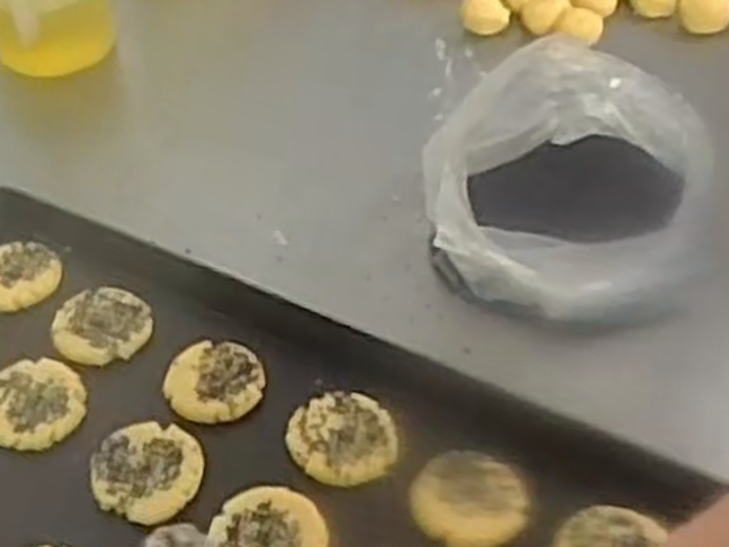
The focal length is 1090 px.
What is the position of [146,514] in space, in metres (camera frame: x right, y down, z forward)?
(-0.127, 0.140, 0.633)

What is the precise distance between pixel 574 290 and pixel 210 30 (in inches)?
23.30

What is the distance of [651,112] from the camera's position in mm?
830

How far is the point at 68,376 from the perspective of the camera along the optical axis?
709mm

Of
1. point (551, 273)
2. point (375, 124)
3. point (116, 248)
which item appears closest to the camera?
point (551, 273)

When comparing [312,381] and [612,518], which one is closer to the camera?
[612,518]

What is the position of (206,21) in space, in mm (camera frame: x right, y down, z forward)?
(-170, -272, 1143)

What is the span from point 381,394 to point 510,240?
12.6 cm

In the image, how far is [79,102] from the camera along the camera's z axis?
1.076 meters

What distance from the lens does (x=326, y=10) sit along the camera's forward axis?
124.0cm

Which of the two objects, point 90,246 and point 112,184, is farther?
point 112,184

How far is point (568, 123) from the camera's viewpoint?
0.811 m

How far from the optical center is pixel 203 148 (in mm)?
1119

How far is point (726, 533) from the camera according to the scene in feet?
1.299

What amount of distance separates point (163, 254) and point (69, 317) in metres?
0.081

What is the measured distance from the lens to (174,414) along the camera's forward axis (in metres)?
0.692

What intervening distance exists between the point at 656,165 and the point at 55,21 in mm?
509

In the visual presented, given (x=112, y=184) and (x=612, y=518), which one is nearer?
(x=612, y=518)

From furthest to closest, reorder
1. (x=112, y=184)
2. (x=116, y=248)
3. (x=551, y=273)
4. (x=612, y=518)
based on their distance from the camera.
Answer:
(x=112, y=184) → (x=116, y=248) → (x=551, y=273) → (x=612, y=518)

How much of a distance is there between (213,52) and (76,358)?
19.76 inches

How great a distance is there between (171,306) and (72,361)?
8.0cm

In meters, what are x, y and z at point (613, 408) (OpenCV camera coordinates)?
(0.160, 0.086, 0.739)

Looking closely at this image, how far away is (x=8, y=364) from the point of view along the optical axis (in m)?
0.719
